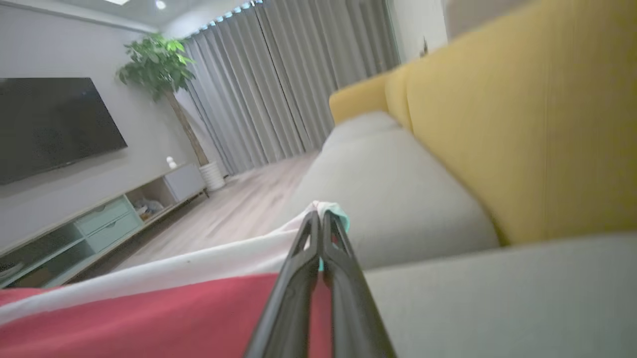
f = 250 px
The distance from the camera to point (x=449, y=147) is 0.8 meters.
For point (x=561, y=217) versus point (x=349, y=35), closer to the camera is point (x=561, y=217).
The photo places point (x=104, y=40) at a depth of 2.5 meters.
In this photo, of point (x=233, y=44) and point (x=166, y=40), the one closer to the camera is point (x=166, y=40).
